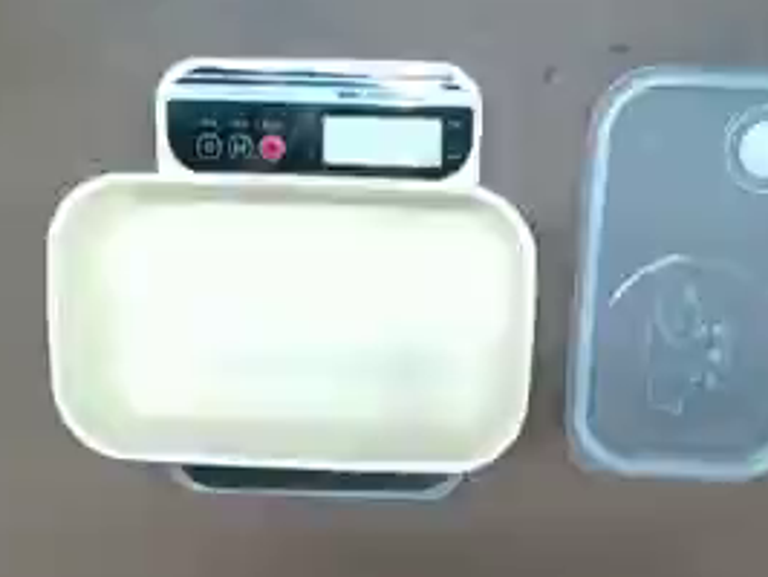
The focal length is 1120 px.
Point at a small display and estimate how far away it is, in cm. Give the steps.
Location: (356, 139)
Endpoints: (321, 139), (442, 144)
Size in pixels = √((442 - 321)² + (144 - 139)²) = 121 px
True size ≈ 5.5 cm
Depth = focal length · true size / size in pixels = 1120 · 5.5 / 121 = 50.9 cm
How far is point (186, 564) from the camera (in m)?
0.583
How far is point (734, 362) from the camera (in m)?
0.542
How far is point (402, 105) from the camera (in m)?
0.504
